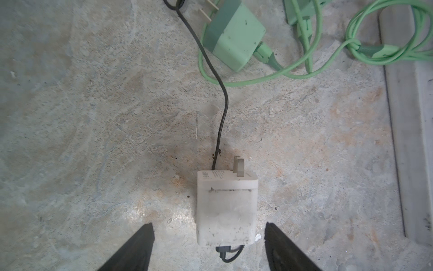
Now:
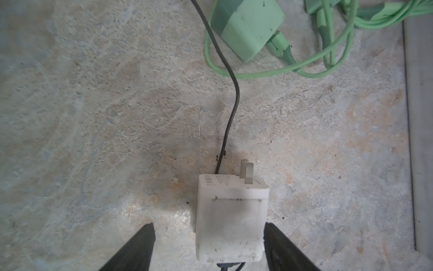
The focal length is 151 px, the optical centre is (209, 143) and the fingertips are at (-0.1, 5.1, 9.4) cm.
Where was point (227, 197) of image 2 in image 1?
[221, 188]
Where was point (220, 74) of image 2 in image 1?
[212, 82]
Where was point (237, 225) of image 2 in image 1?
[231, 212]
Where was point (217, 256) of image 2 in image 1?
[215, 240]
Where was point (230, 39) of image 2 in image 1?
[220, 55]
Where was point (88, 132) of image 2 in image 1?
[101, 138]
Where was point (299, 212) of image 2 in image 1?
[290, 202]
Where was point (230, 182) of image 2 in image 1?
[224, 176]
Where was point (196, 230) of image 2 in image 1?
[197, 220]
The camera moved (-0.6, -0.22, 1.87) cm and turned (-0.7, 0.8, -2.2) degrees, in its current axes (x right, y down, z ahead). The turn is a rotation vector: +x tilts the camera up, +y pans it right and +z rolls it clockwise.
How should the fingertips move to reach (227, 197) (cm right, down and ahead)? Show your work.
In image 1: (221, 188)
Lens distortion: small
Without the rotation = (221, 188) rotated by (0.7, -0.8, 2.2) degrees = (217, 186)
Disparity in y = 186 - 197 = -11 px
Pixels from centre = 186 - 143 = 43 px
Depth = (focal length * move down - pixels from centre * move ahead) / disparity = (151 * (-0.22) - 43 * 1.87) / (-11) = (-33.22 - 80.41) / (-11) = -113.63 / (-11) = 10.3 cm
Right of the camera: about 1.2 cm
Down from the camera: about 3.4 cm
Offset = (right, down, depth) - fingertips = (1.2, 3.4, 10.3) - (-0.1, 5.1, 9.4) = (1.3, -1.7, 0.9) cm
Is that point where the fingertips would close? no
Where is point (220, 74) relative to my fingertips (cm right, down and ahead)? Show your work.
In image 1: (212, 82)
Lens distortion: small
Without the rotation = (212, 82) rotated by (0.7, -0.8, 2.2) degrees = (212, 80)
Disparity in x = 212 - 220 = -8 px, too small to triangulate
Depth by eye: about 13.8 cm
Right of the camera: about 1.0 cm
Down from the camera: about -5.9 cm
Offset = (right, down, depth) - fingertips = (1.0, -5.9, 13.8) - (-0.1, 5.1, 9.4) = (1.1, -11.0, 4.4) cm
Is that point where the fingertips would close? no
